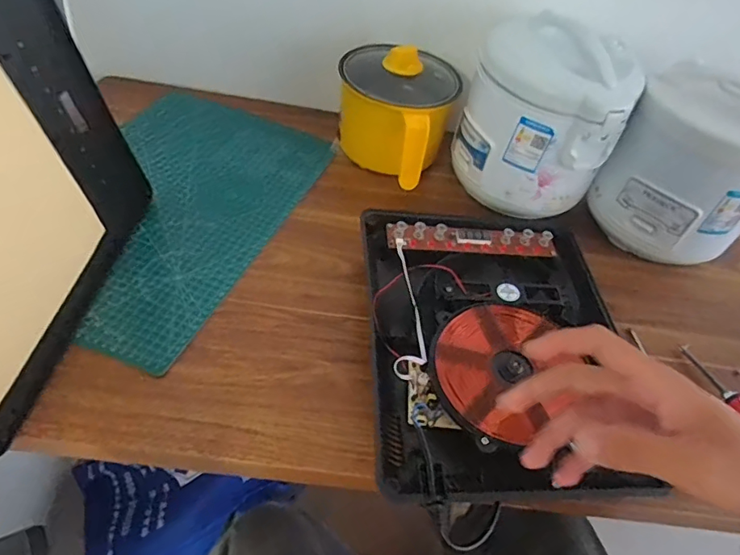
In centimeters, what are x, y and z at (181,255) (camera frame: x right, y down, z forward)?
(-22.3, -2.6, 59.1)

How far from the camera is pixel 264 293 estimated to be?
577mm

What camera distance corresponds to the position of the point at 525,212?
0.698 metres

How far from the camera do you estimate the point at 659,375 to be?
262mm

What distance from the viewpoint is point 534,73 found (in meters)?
0.603

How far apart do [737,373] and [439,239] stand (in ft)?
1.297

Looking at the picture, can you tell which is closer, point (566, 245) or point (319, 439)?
point (319, 439)

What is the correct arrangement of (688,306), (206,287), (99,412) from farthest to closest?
(688,306) → (206,287) → (99,412)

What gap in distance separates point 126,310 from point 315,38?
675 mm

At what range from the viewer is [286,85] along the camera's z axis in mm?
1022

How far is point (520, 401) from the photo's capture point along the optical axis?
30.8cm

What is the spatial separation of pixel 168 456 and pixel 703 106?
743 mm

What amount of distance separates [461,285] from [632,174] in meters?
0.290

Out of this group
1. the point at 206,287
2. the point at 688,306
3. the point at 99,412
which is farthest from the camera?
the point at 688,306

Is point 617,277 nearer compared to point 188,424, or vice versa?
point 188,424

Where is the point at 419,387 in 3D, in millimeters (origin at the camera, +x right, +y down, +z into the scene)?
(48, 108, 483)

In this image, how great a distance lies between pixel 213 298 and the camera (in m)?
0.558

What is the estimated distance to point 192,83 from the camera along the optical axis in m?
1.022

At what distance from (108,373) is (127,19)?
76.1cm

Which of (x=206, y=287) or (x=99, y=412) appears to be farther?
(x=206, y=287)

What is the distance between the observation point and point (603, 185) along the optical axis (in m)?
0.683

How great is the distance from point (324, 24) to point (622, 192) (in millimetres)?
628

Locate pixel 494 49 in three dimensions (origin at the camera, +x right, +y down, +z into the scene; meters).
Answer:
(0.161, -0.295, 0.638)
